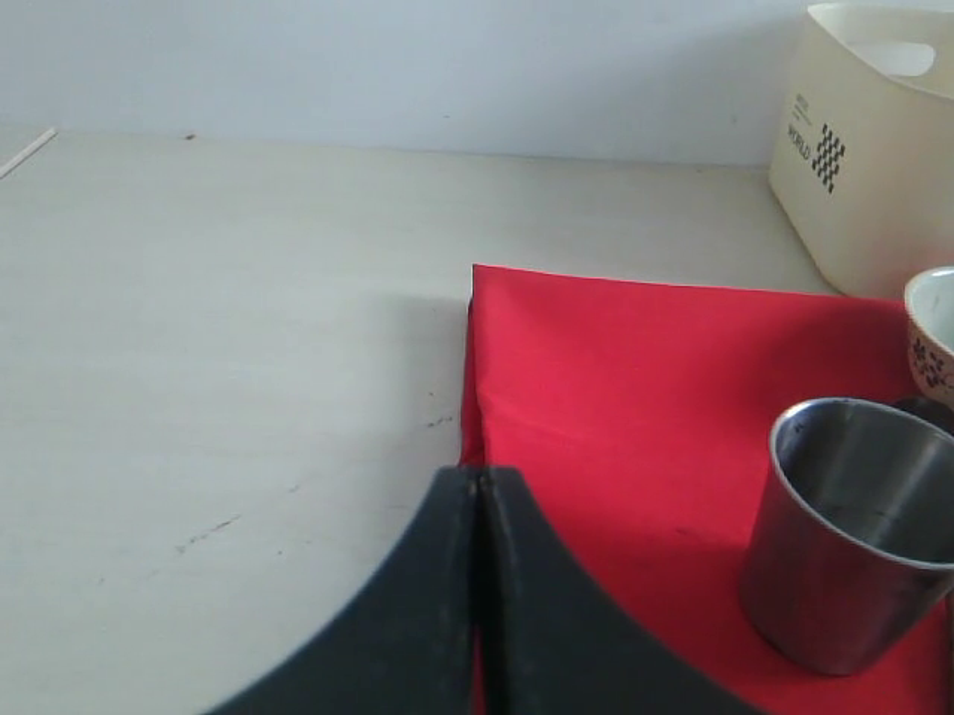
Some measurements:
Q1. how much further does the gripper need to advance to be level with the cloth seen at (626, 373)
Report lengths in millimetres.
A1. The cloth seen at (626, 373) is 268 millimetres ahead.

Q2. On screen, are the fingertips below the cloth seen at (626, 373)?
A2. Yes.

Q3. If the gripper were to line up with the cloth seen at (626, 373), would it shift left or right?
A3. Hmm, right.

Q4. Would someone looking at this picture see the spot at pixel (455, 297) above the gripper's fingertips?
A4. Yes.

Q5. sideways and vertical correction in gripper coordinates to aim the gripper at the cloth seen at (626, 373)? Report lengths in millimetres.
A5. You'd move 83 millimetres to the right and 95 millimetres down.

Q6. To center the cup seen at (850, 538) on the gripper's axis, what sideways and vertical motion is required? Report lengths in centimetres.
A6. To center the cup seen at (850, 538) on the tool axis, the gripper moves 11.6 centimetres to the right and 7.2 centimetres down.

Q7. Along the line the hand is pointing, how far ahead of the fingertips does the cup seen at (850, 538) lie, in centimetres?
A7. I'd say 9.2 centimetres.

